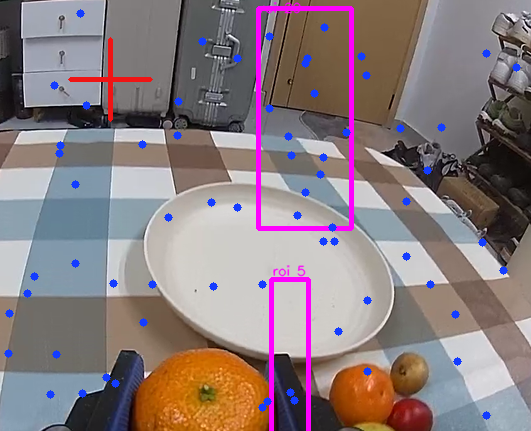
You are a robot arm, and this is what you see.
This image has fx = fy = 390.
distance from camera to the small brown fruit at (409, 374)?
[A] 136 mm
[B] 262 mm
B
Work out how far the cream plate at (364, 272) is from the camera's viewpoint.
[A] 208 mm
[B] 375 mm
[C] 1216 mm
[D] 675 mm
B
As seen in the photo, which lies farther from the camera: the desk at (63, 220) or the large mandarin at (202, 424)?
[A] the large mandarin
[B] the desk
B
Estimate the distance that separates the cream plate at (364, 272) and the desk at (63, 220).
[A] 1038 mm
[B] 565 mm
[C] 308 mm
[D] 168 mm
C
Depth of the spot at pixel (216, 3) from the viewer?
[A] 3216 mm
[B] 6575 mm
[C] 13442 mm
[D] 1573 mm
D
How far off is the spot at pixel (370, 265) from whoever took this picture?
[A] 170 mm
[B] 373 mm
B
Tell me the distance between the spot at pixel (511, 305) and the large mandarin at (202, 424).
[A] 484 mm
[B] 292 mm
A
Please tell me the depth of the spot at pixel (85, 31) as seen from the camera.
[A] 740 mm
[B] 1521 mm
B
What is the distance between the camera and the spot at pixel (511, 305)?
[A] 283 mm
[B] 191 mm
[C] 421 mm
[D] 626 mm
C
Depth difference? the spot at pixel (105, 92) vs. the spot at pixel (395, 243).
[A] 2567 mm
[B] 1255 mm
B
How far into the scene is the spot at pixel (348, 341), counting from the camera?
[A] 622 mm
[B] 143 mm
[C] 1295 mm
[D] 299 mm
D
